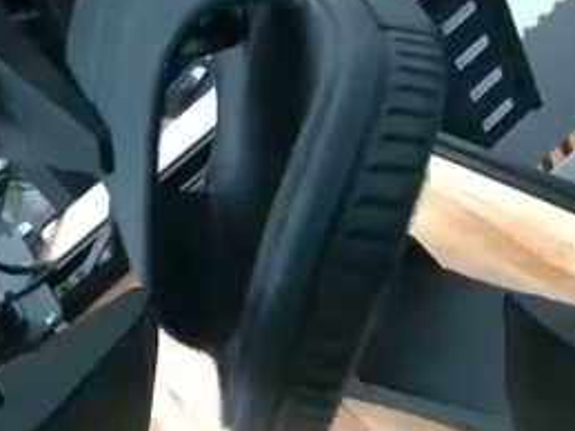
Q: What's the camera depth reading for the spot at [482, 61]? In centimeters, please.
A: It's 76.2 centimeters away.
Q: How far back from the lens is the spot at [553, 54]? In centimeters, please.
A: Estimated at 196.2 centimeters.
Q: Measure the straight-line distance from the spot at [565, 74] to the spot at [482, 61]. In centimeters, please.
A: About 124.6 centimeters apart.
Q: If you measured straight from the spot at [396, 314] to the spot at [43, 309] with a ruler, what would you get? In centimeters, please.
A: approx 35.3 centimeters
